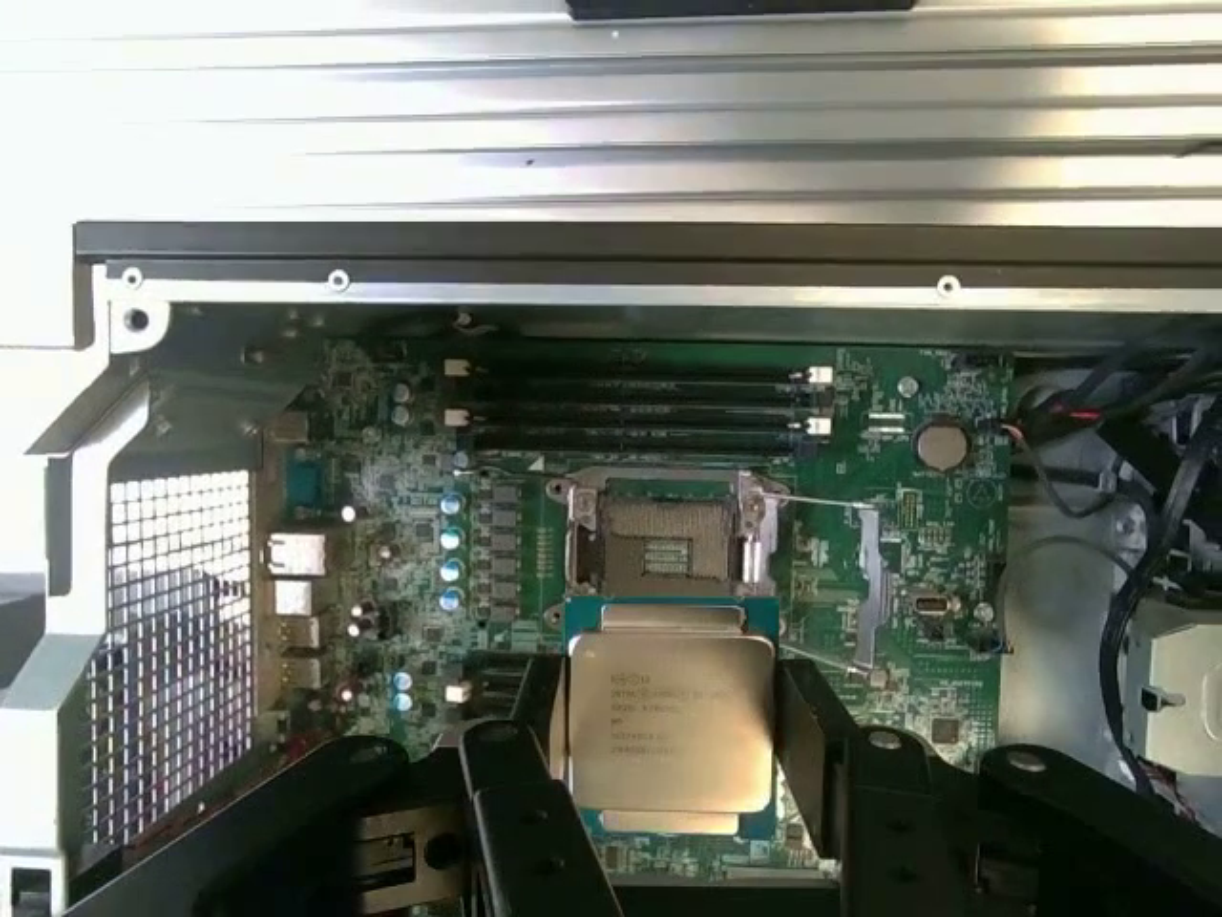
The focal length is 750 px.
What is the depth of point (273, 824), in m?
0.084
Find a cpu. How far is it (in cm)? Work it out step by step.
Location: (671, 719)
Edge pixels: (660, 833), (664, 604)
Apparent span = √((664 - 660)² + (833 - 604)²) = 229 px
Actual span ≈ 4.3 cm
Depth = focal length × actual span / apparent span = 750 × 4.3 / 229 = 14.1 cm
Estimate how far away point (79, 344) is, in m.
0.179
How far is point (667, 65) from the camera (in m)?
0.335
